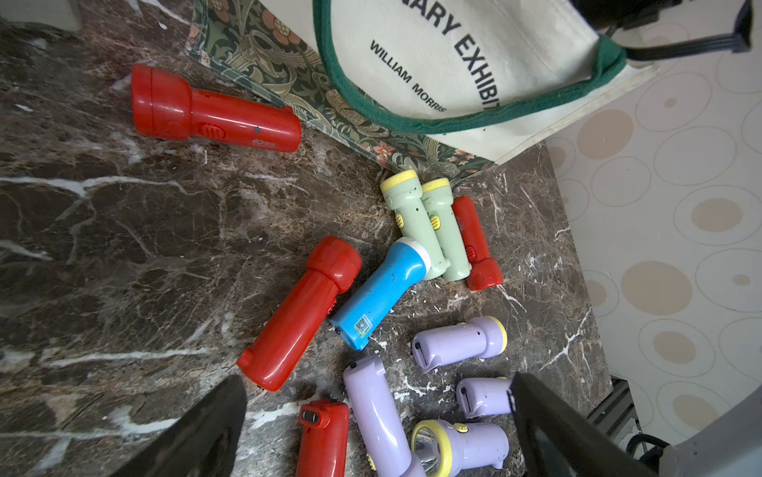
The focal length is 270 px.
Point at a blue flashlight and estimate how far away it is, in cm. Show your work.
Position in the image: (406, 265)
Opposite edges: (343, 339), (421, 244)
Size in pixels = √((421 - 343)² + (339 - 244)²) = 123 px
Real size ≈ 11.6 cm
Distance = focal length × real size / size in pixels = 270 × 11.6 / 123 = 25.5 cm
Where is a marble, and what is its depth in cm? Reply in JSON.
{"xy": [160, 239], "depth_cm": 20.1}
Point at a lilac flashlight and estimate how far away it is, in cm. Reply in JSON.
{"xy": [445, 345], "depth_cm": 28.4}
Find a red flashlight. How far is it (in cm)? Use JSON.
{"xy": [176, 111], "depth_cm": 19.3}
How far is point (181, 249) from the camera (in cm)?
20.7
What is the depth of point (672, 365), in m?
0.54
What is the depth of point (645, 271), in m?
0.57
